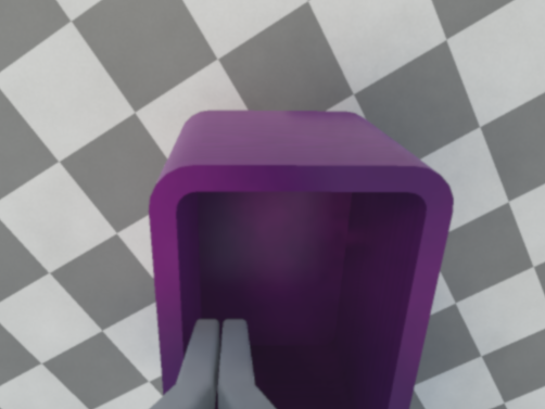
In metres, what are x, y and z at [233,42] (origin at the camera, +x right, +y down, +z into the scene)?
(-0.013, -0.053, 0.145)

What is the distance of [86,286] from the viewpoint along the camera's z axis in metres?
0.176

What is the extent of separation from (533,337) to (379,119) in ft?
0.416

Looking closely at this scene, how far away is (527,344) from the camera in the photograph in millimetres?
205

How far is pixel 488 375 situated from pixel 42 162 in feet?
0.700

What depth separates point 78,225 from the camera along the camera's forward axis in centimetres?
16.5

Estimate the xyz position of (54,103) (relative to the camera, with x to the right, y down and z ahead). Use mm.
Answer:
(-75, -35, 147)

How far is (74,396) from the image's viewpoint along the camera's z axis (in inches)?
7.76

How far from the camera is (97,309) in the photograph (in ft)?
0.591

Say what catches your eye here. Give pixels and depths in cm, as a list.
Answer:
- bin (304, 264): 17.6 cm

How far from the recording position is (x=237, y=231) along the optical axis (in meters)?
0.168

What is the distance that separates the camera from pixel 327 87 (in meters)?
0.154

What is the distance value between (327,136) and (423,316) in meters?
0.053

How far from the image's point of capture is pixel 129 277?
175 millimetres
